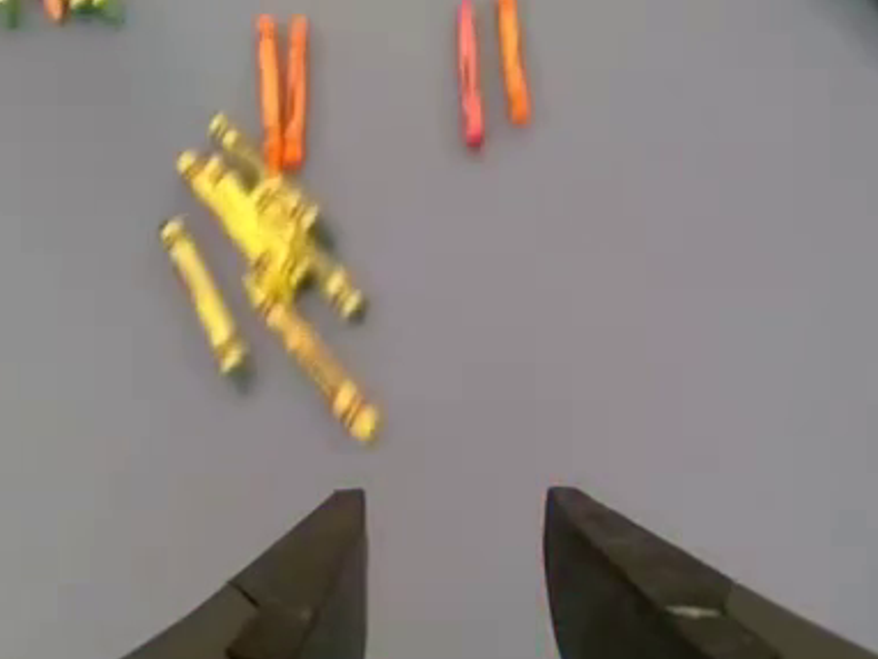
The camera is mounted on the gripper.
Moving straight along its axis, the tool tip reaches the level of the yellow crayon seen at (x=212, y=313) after 0.210 m.
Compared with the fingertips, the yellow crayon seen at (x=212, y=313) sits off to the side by 0.082 m to the left.
